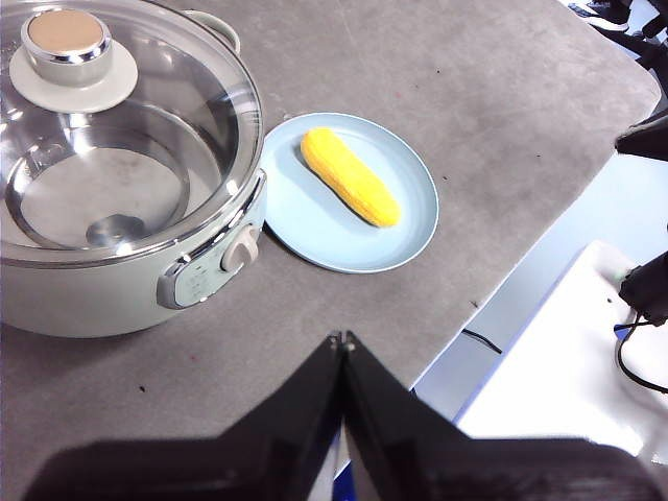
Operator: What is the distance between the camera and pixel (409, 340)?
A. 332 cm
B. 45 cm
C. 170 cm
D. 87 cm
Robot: B. 45 cm
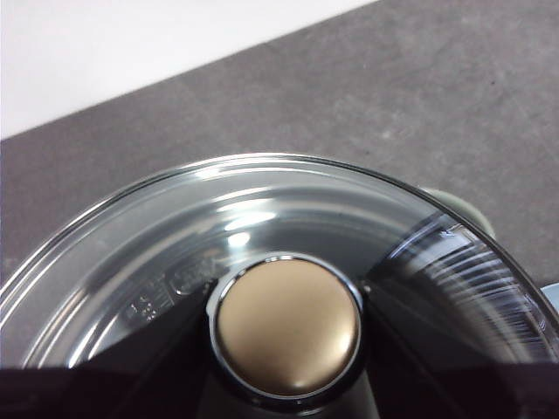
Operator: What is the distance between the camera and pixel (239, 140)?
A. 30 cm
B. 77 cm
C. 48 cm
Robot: C. 48 cm
